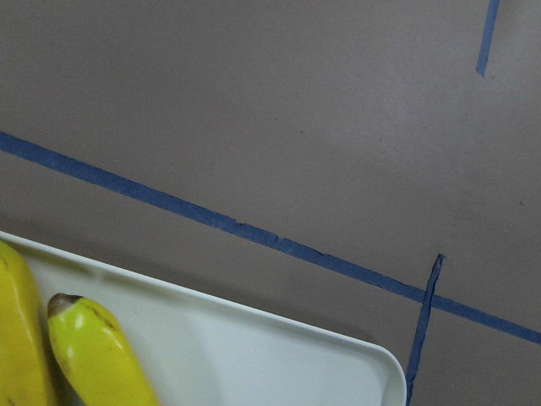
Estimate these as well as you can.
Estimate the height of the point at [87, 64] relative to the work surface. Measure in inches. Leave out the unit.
0.0
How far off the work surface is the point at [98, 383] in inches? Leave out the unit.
1.6
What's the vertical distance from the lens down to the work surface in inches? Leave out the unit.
9.9
